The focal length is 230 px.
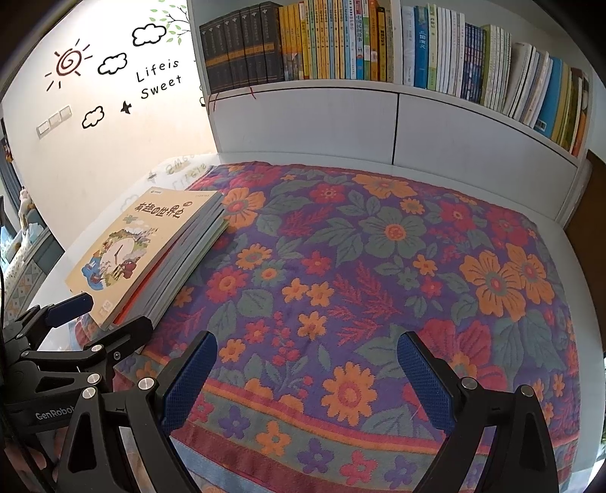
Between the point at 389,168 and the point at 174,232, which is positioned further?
the point at 389,168

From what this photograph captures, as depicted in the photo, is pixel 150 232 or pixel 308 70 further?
pixel 308 70

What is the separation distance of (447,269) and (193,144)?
6.849ft

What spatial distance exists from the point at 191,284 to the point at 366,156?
45.1 centimetres

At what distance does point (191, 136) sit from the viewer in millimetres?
1579

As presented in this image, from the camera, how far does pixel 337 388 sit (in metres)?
0.18

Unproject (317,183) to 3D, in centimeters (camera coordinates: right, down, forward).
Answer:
(2.2, -15.1, 39.6)

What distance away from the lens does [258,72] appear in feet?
1.32

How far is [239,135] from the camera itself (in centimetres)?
54.3

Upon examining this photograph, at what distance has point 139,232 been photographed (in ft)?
0.82

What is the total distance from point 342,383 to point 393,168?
1.452 feet

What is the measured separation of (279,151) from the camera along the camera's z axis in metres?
0.55

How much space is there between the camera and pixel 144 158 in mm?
1236

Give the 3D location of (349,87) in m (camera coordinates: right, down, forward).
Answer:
(0.091, -0.373, 0.368)

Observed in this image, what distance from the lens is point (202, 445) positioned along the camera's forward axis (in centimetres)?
14.7

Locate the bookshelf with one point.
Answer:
(341, 45)

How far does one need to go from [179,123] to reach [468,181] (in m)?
1.97

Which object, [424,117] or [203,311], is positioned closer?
[203,311]
